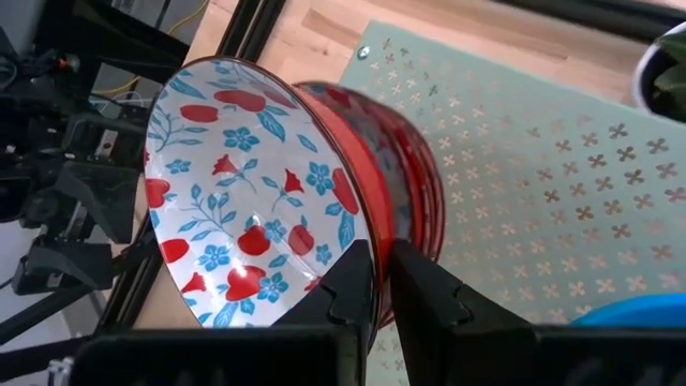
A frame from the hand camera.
If each half of the frame held a separate inventory, which half's inventory, right or left, would be missing the blue bowl at pixel <656, 311>?
A. right
B. left
B
Which way must the camera pan, left or right, for the blue bowl at pixel <656, 311> to arrive at the middle of the frame?
A. left
B. right
B
